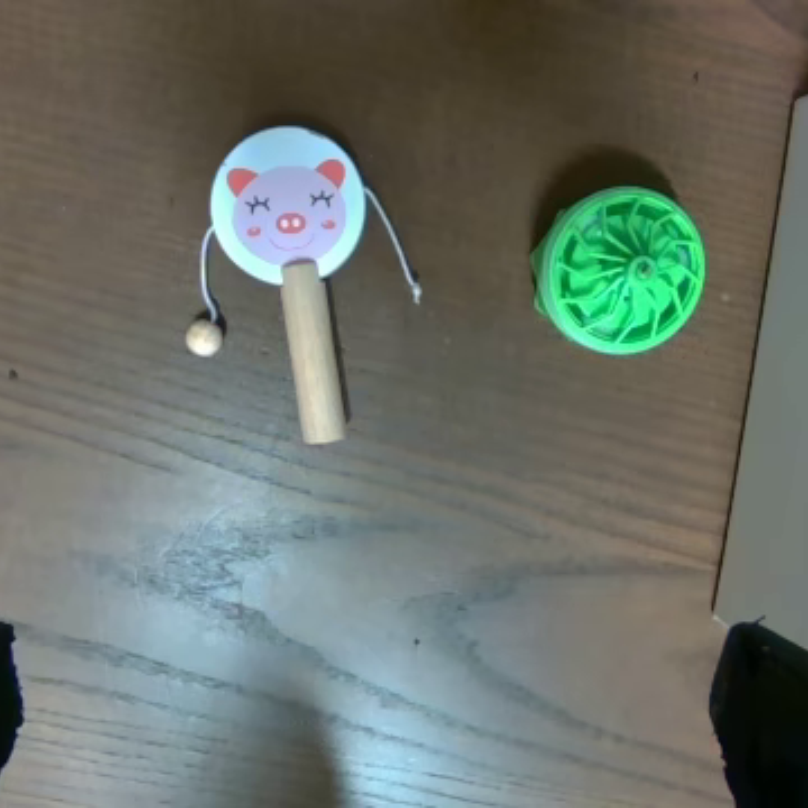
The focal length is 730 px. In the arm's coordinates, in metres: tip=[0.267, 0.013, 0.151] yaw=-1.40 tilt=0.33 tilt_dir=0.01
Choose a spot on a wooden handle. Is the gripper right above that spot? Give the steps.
Wooden handle: pixel (301, 288)
Spot straight below the gripper: (328, 446)
Gap right in the picture ≈ -0.008 m
Gap up in the picture ≈ 0.052 m
Picture right, in the arm's axes = (cos(yaw), sin(yaw)) = (cos(-1.40), sin(-1.40)) = (0.170, -0.985)
Picture up, in the arm's axes = (-sin(yaw), cos(yaw)) = (0.985, 0.170)
Move = gap right × picture right + gap up × picture up = -0.008 × (0.170, -0.985) + 0.052 × (0.985, 0.170) = (0.050, 0.017) m
Target = tip + move = (0.267, 0.013) + (0.050, 0.017) = (0.317, 0.030) m
Distance to move = √(0.050² + 0.017²) = 0.053 m
Lined up (within 0.02 m)? 0.053 ≥ 0.02, so no
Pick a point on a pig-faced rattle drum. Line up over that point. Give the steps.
Pig-faced rattle drum: pixel (288, 194)
Spot straight below the gripper: (328, 446)
Gap right in the picture ≈ -0.012 m
Gap up in the picture ≈ 0.081 m
Picture right, in the arm's axes = (cos(yaw), sin(yaw)) = (cos(-1.40), sin(-1.40)) = (0.170, -0.985)
Picture up, in the arm's axes = (-sin(yaw), cos(yaw)) = (0.985, 0.170)
Move = gap right × picture right + gap up × picture up = -0.012 × (0.170, -0.985) + 0.081 × (0.985, 0.170) = (0.078, 0.026) m
Target = tip + move = (0.267, 0.013) + (0.078, 0.026) = (0.345, 0.039) m
Distance to move = √(0.078² + 0.026²) = 0.082 m
Already lined up (within 0.02 m)? 0.082 ≥ 0.02, so no
